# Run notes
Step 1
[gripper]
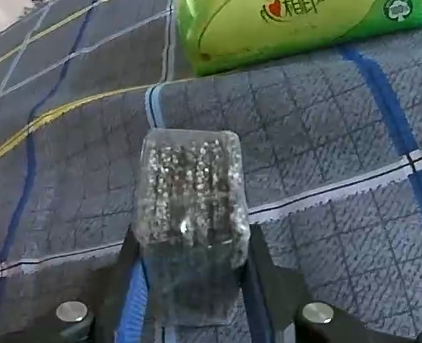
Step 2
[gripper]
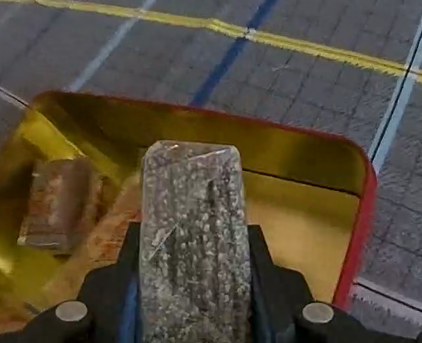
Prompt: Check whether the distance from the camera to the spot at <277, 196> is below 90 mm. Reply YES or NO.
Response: NO.

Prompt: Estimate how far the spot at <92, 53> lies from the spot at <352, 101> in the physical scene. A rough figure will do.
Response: 197 mm.

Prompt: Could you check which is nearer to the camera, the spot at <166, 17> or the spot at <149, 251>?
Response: The spot at <149, 251>.

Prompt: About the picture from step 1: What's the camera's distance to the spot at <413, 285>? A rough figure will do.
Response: 114 mm.

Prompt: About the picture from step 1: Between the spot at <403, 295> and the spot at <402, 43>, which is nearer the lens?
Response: The spot at <403, 295>.

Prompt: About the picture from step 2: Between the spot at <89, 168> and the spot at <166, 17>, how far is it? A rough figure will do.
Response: 137 mm.

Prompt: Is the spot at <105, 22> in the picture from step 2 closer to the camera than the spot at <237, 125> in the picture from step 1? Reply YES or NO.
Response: NO.

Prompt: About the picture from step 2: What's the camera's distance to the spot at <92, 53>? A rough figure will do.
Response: 289 mm.

